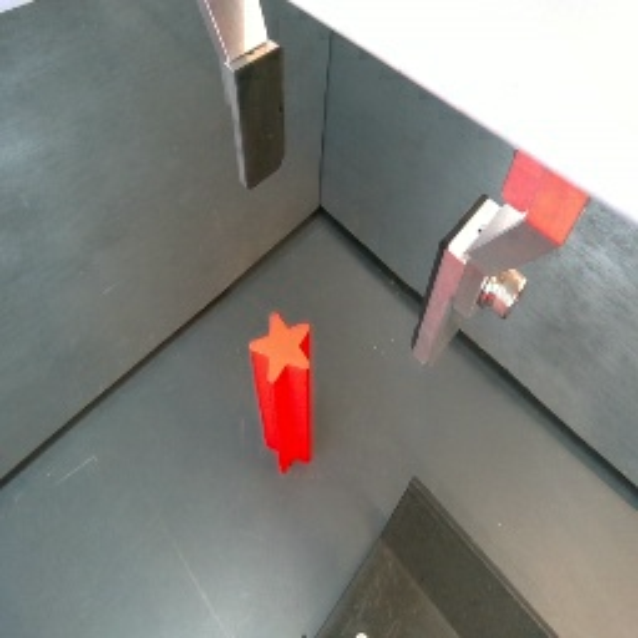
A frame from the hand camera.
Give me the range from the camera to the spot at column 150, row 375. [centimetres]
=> 32.6
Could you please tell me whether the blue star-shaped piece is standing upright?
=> Yes, but it's red, not blue.
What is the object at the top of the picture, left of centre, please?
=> A gripper finger with a dark tip.
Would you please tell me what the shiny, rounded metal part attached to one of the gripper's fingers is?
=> It looks like a metal screw or bolt.
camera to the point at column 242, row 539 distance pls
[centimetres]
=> 26.7
